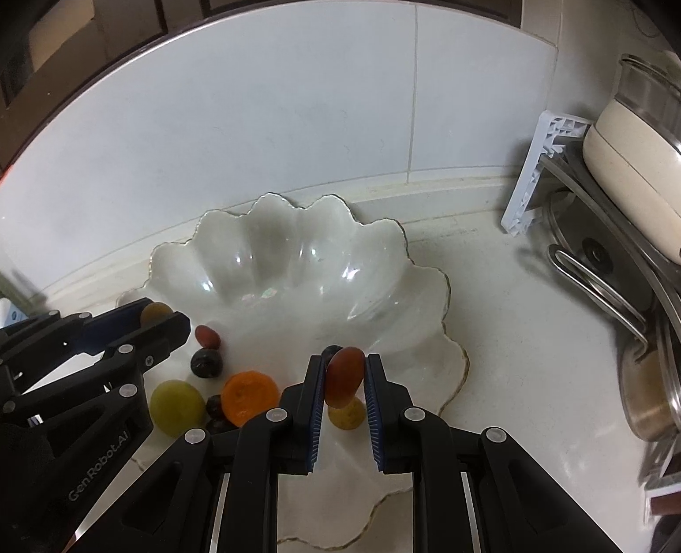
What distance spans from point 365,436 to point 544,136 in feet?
0.986

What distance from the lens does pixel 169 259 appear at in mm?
230

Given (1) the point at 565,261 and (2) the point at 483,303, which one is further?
(2) the point at 483,303

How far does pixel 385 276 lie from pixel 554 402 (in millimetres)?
204

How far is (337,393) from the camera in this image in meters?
0.111

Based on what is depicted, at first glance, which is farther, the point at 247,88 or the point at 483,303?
the point at 483,303

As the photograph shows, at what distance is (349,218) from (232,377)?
0.162 metres

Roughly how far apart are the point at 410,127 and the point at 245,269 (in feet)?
0.712

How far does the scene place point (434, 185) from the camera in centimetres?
28.8

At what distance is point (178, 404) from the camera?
0.514ft

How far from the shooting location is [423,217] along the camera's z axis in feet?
1.029

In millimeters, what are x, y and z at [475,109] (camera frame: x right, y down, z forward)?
(140, -178, 221)

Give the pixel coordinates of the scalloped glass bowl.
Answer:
(428, 291)

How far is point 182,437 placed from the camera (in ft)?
0.202

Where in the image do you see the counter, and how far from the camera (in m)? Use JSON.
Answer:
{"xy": [517, 348], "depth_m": 0.213}

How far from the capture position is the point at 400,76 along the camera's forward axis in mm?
189

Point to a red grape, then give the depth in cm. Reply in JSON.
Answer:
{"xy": [343, 375], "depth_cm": 11.2}

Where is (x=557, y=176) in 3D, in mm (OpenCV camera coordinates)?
(202, -97, 182)

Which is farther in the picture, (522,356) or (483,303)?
(483,303)

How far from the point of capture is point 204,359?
199 mm
